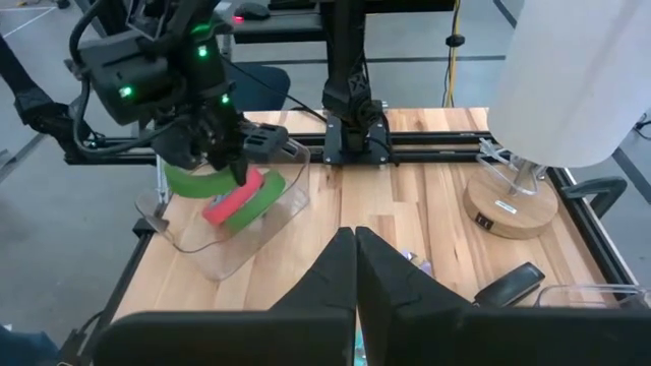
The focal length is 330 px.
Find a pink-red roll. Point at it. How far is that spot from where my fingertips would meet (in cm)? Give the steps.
Where the fingertips would meet: pixel (354, 241), depth ≈ 10.9 cm
Pink-red roll: pixel (228, 206), depth ≈ 50.5 cm
Ahead = object depth − fingertip depth = 50.5 − 10.9 = 39.6 cm
Right of the fingertips ≈ -15.5 cm
Down from the fingertips ≈ 1.5 cm
Total distance = √(ahead² + right² + down²) = √(39.6² + (-15.5)² + 1.5²) = 42.6 cm
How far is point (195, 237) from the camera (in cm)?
57.0
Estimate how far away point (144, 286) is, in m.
0.521
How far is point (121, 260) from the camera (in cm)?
155.2
